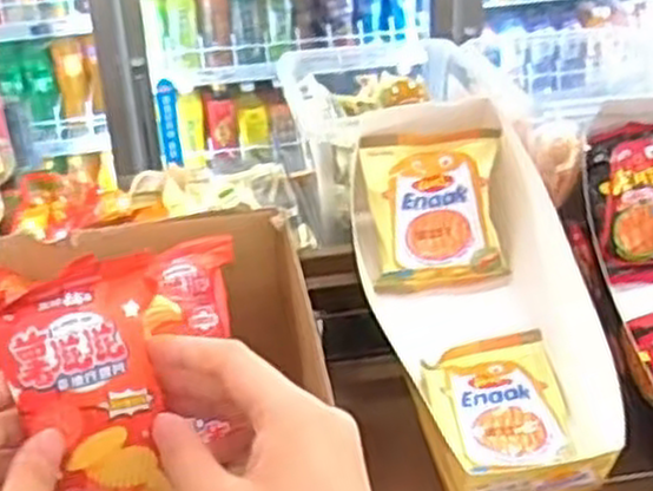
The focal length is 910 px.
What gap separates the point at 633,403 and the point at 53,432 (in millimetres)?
324

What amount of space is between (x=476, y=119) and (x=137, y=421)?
0.325 m

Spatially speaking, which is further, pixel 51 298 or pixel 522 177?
pixel 522 177

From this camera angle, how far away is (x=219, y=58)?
2.142 meters

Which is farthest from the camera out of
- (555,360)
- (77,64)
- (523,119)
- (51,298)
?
(77,64)

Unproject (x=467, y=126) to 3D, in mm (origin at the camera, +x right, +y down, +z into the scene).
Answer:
(93, -78, 608)

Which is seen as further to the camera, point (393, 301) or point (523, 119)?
point (523, 119)

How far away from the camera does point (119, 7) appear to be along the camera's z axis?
6.121 feet

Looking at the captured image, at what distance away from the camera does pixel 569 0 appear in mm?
2296

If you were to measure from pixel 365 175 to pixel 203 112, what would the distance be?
5.358 ft

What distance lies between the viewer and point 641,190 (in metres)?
0.607

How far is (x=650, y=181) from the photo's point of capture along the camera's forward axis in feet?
1.990

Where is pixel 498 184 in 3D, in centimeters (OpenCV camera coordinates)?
(11.6, -4.1, 62.3)

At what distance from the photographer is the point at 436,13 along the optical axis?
2041 millimetres

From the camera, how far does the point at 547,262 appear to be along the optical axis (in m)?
0.575

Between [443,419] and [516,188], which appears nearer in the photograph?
[443,419]

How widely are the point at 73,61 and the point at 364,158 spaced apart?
177.2 centimetres

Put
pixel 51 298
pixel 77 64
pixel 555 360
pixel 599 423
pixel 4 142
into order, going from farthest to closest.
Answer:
pixel 77 64, pixel 4 142, pixel 555 360, pixel 599 423, pixel 51 298

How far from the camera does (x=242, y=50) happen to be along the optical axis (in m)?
2.145

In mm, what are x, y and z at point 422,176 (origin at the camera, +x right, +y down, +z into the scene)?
(63, -45, 607)

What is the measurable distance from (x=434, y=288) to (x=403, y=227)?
48mm

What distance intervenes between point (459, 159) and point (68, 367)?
1.044ft

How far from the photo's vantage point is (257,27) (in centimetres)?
214.3
